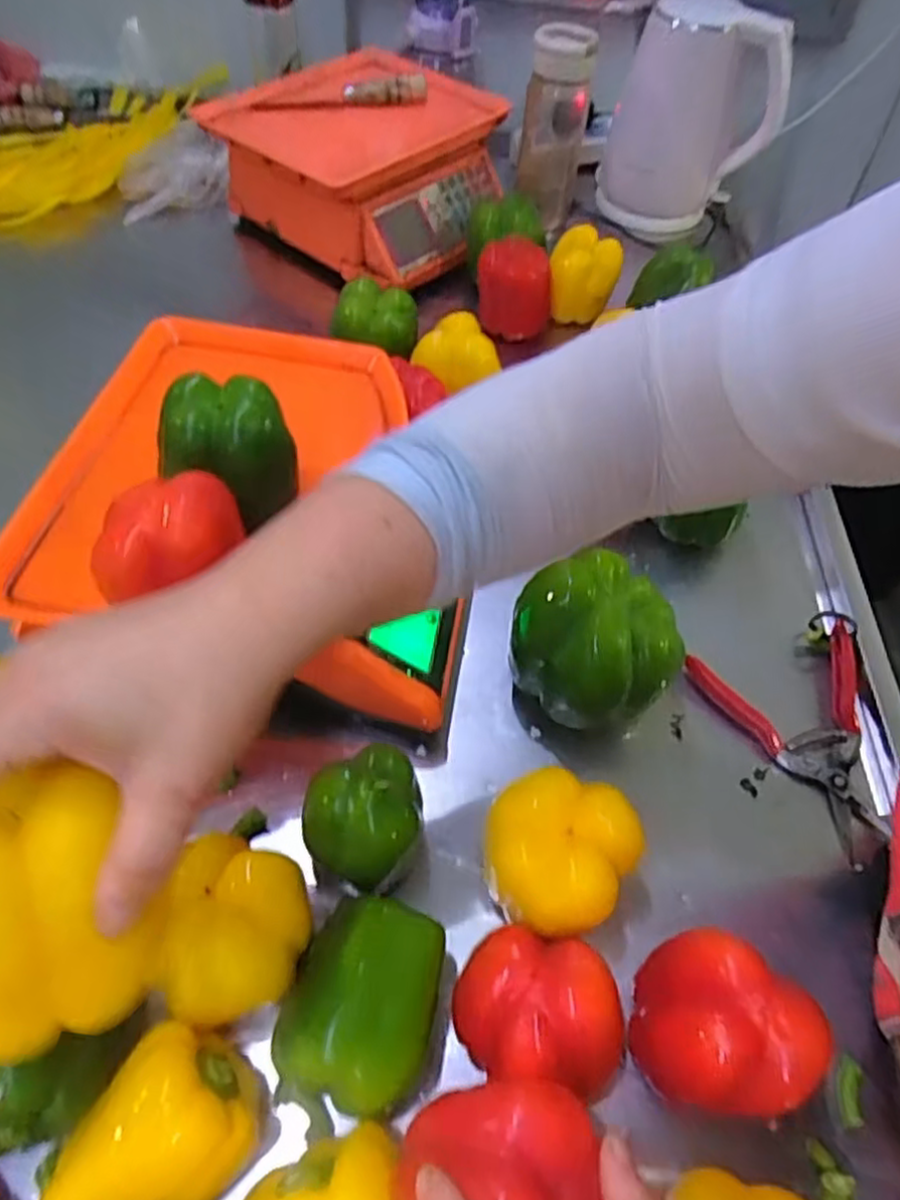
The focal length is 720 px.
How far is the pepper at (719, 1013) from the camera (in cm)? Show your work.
Endpoints: (628, 1026), (831, 1027)
True size ≈ 10.2 cm
Size in pixels = √((831 - 628)² + (1027 - 1026)²) = 203 px
Distance from the camera = focal length · true size / size in pixels = 720 · 10.2 / 203 = 36.2 cm
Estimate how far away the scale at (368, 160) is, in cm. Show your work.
Endpoints: (190, 115), (508, 115)
True size ≈ 37.4 cm
Size in pixels = 508 - 190 = 318 px
Distance from the camera = focal length · true size / size in pixels = 720 · 37.4 / 318 = 84.7 cm
